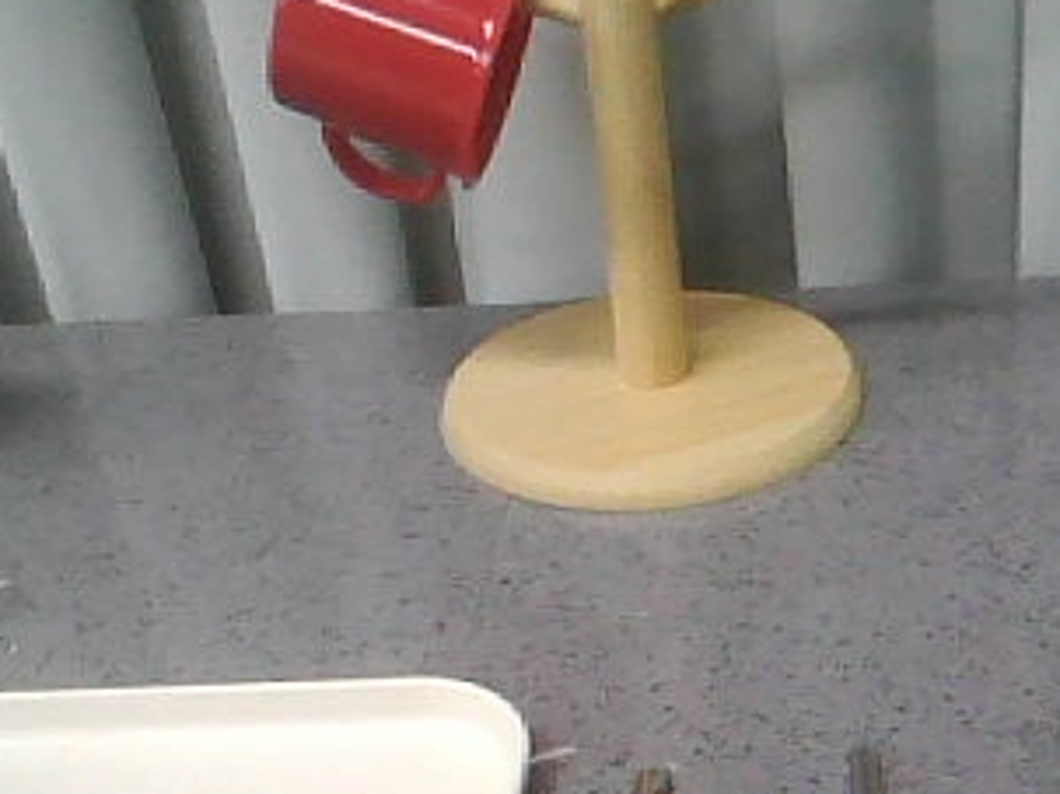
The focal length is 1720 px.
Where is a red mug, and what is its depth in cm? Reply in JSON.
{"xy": [404, 22], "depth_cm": 50.9}
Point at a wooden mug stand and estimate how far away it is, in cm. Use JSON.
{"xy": [662, 397], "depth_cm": 59.5}
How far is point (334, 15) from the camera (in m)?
0.512
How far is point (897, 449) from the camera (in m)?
0.580
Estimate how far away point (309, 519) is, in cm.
56.2
